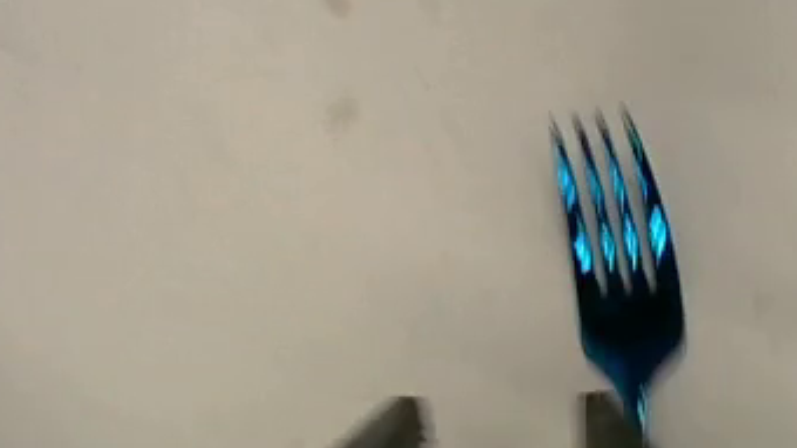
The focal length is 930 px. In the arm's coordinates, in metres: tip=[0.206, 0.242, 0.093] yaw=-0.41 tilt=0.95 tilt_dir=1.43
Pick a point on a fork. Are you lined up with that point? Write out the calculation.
Fork: pixel (610, 266)
Going straight down, the gripper lands at: (610, 388)
Error right in the picture ~ 0.002 m
Error up in the picture ~ 0.028 m
Picture right, in the arm's axes = (cos(yaw), sin(yaw)) = (cos(-0.41), sin(-0.41)) = (0.917, -0.399)
Picture up, in the arm's axes = (-sin(yaw), cos(yaw)) = (0.399, 0.917)
Move = error right * picture right + error up * picture up = 0.002 * (0.917, -0.399) + 0.028 * (0.399, 0.917) = (0.013, 0.025) m
Target = tip + move = (0.206, 0.242) + (0.013, 0.025) = (0.219, 0.267) m
Length of the move = sqrt(0.013**2 + 0.025**2) = 0.028 m
Lined up (within 0.02 m)? 0.028 >= 0.02, so no
